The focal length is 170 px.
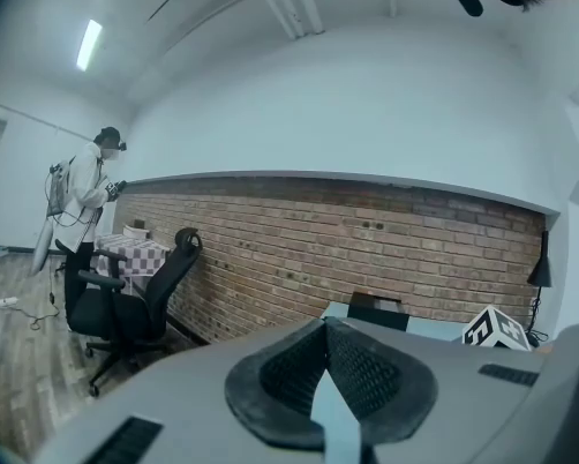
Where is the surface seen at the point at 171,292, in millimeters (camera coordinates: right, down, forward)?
(-738, 364, 979)

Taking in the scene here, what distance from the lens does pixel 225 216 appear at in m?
1.296

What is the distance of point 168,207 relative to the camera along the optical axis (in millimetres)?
1696

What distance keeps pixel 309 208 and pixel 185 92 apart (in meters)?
2.224

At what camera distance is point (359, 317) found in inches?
24.76

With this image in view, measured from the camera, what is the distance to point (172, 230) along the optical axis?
162.1cm

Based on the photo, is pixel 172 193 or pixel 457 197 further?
pixel 172 193

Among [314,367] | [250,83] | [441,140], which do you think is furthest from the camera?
[250,83]

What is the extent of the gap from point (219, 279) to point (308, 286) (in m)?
0.699

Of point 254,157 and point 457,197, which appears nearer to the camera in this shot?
point 457,197

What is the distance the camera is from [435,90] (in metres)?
0.599

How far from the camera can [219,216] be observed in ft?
4.344

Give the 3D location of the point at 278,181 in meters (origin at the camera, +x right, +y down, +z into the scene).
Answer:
(-0.075, -0.324, 1.118)

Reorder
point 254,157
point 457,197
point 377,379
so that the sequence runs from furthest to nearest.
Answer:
point 254,157 > point 457,197 > point 377,379

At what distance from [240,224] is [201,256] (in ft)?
1.573

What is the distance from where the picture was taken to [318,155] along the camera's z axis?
2.832ft

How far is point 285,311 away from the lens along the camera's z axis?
3.324 ft

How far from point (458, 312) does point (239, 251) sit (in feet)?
4.488

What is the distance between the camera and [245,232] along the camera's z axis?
3.925 feet

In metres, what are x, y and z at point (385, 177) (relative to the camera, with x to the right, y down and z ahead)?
(0.445, -0.263, 0.720)

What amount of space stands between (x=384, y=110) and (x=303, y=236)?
32.83 inches

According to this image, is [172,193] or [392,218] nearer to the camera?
[392,218]

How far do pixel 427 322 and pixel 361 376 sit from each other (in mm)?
917
